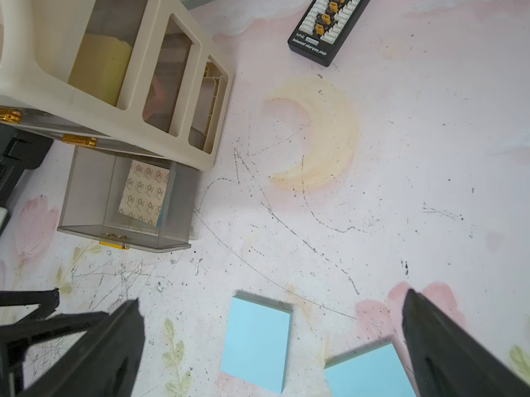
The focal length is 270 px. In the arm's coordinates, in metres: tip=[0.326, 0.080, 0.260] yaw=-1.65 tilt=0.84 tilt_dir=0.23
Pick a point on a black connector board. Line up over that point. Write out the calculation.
Black connector board: at (336, 9)
Going straight down, the gripper lands at: (338, 274)
Offset right in the image ≈ 0.021 m
Offset up in the image ≈ 0.320 m
Image right, in the arm's axes = (cos(yaw), sin(yaw)) = (cos(-1.65), sin(-1.65)) = (-0.079, -0.997)
Image up, in the arm's axes = (-sin(yaw), cos(yaw)) = (0.997, -0.079)
Move = offset right × image right + offset up × image up = 0.021 × (-0.079, -0.997) + 0.320 × (0.997, -0.079) = (0.317, -0.046) m
Target = tip + move = (0.326, 0.080) + (0.317, -0.046) = (0.643, 0.034) m
Length of the move = √(0.317² + (-0.046)²) = 0.320 m
Lined up already (within 0.02 m)? 0.320 ≥ 0.02, so no
